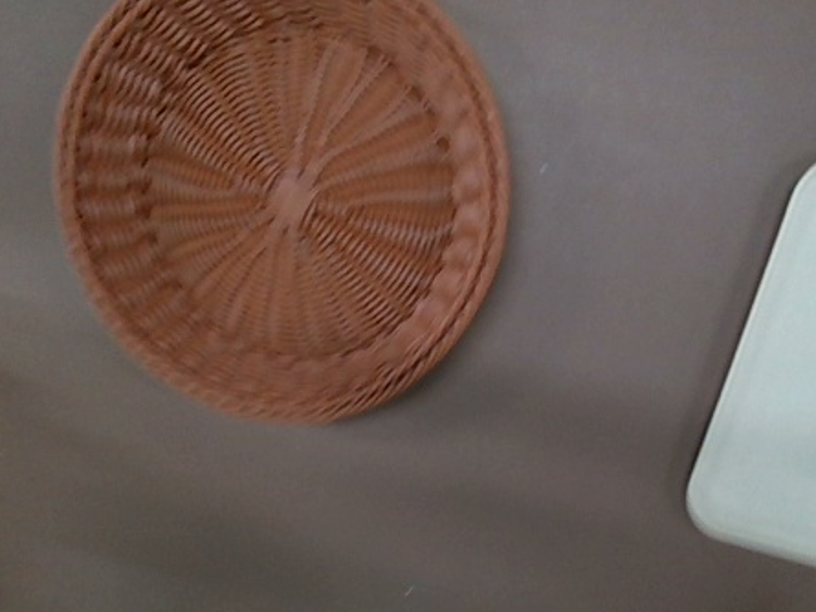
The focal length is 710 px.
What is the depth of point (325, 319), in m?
0.50
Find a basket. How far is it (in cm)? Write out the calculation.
Pixel: (283, 174)
Edges: (57, 185), (508, 185)
Apparent size = 508 - 57 = 451 px
True size ≈ 29.2 cm
Distance = focal length × true size / apparent size = 710 × 29.2 / 451 = 46.0 cm
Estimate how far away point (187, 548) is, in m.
0.57
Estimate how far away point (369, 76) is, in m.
0.46
